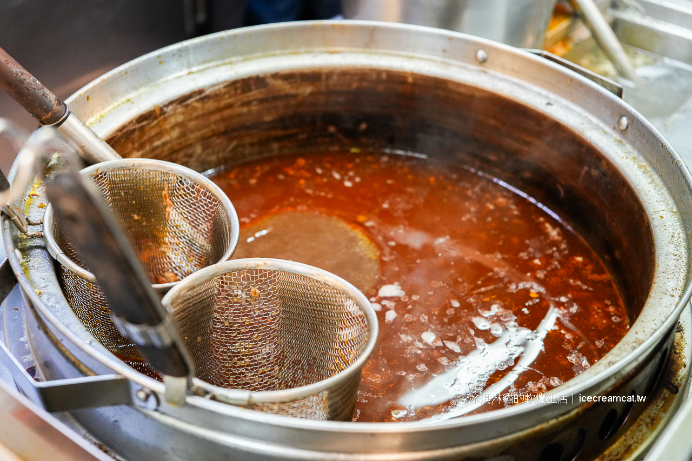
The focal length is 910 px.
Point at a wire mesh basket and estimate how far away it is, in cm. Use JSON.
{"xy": [275, 335], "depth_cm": 61.4}
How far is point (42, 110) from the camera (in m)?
0.608
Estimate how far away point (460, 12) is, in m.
0.844
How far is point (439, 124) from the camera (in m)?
0.828
